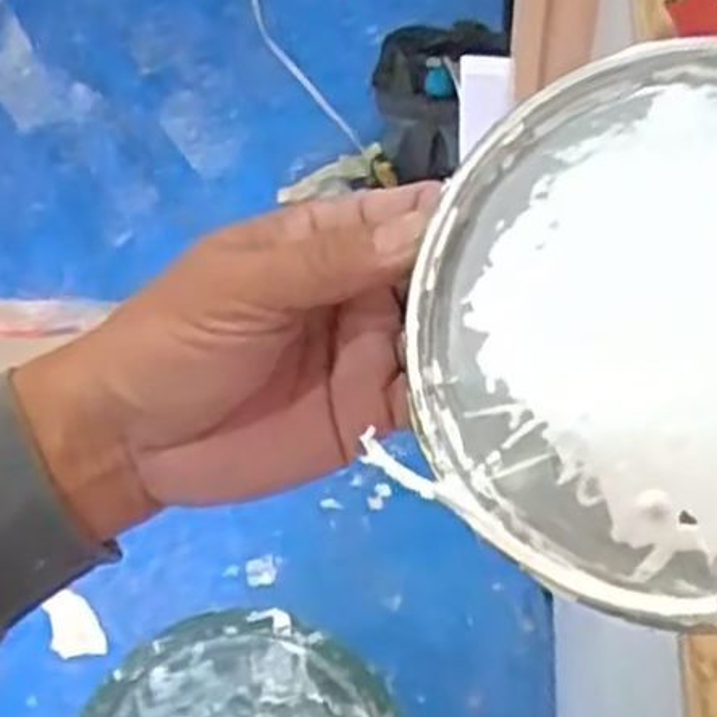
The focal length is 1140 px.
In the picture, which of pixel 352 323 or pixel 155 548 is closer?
pixel 352 323

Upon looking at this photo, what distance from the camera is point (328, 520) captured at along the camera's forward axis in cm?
150.1

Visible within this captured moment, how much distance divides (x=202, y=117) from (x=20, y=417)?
1518 millimetres

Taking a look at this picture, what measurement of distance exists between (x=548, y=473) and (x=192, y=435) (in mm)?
118

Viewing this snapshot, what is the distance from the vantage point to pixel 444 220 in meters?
0.313

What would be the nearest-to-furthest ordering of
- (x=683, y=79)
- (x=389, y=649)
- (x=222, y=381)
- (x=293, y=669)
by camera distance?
(x=683, y=79) < (x=222, y=381) < (x=293, y=669) < (x=389, y=649)

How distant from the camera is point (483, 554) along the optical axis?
144.3cm

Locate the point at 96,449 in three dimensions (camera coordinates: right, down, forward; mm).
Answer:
(-83, 29, 367)

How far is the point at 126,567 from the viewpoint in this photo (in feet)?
4.811

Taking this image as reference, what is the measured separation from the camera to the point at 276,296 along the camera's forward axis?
33.1 centimetres

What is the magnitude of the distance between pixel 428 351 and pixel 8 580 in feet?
0.522

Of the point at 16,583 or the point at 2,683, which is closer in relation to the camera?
the point at 16,583

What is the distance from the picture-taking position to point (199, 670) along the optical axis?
1080 mm

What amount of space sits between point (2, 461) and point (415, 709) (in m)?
1.113

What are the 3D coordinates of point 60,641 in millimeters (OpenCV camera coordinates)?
(-370, 352, 1457)

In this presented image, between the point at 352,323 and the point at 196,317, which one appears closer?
the point at 196,317

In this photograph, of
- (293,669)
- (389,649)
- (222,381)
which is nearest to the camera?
(222,381)

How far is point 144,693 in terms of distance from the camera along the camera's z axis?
1077 mm

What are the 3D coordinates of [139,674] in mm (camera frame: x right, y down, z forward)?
(-202, 291, 1080)

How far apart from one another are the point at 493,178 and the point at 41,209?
1598mm

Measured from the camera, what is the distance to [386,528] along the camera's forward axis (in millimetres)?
1480

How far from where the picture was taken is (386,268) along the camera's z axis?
324 millimetres
